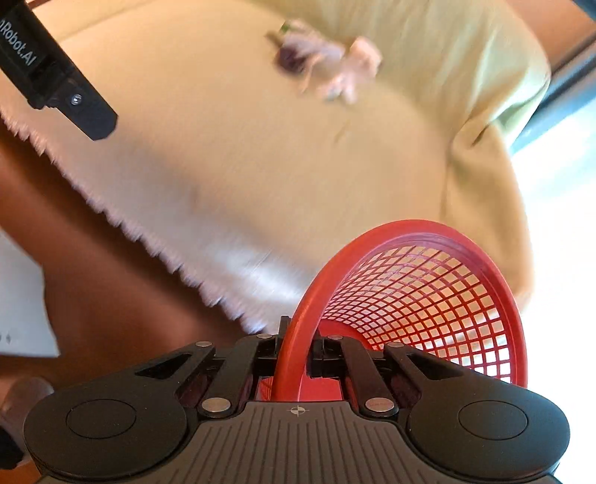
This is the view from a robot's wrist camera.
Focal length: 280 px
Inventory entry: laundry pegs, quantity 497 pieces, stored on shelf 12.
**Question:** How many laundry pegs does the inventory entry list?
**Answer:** The entry lists 497 pieces.

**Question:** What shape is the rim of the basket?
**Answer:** The rim of the basket is round.

**Question:** Could you estimate how far point [81, 307] is from the camera? A rough figure will do.
**Answer:** The depth of point [81, 307] is 53 centimetres.

**Question:** What's the camera's distance to the pale fringed cloth near [209, 209]? A rough figure will do.
**Answer:** In camera coordinates, the pale fringed cloth near [209, 209] has a depth of 38 centimetres.

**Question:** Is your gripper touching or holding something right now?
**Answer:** Yes, it is.

**Question:** Which is farther away in this picture, point [97, 313] or point [298, 245]?
**Answer:** Depth comparison of point [97, 313] and point [298, 245]: the farther is point [97, 313].

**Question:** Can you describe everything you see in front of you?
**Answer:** A red plastic basket with a mesh-like side is held in a dark gripper at the bottom of the view. Behind it is a seat covered with a pale yellowish cloth that has a fringed edge, with a small pinkish and dark bundle lying on it. The floor at the left is reddish brown, and bright light comes in at the right.

